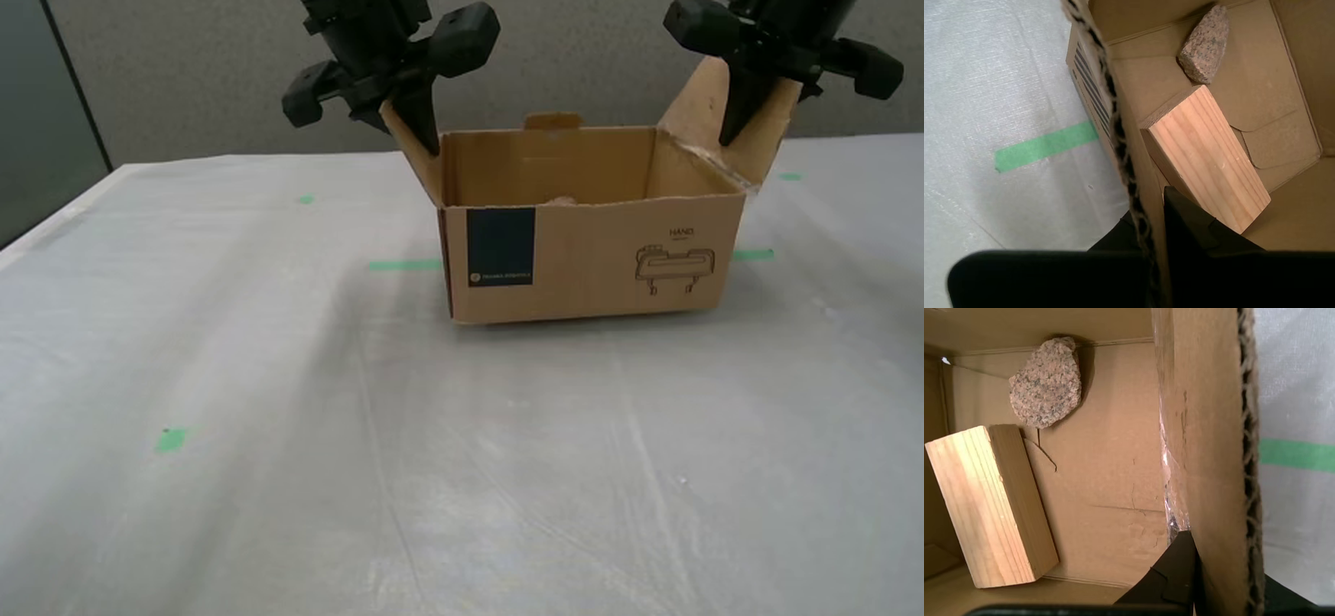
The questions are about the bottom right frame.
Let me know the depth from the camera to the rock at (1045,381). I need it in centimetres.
Close to 20.8 cm.

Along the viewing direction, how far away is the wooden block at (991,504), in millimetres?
Roughly 215 mm.

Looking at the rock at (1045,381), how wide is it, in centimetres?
My estimate is 5.4 cm.

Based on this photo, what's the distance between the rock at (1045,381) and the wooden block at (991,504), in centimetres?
Roughly 9.8 cm in a straight line.

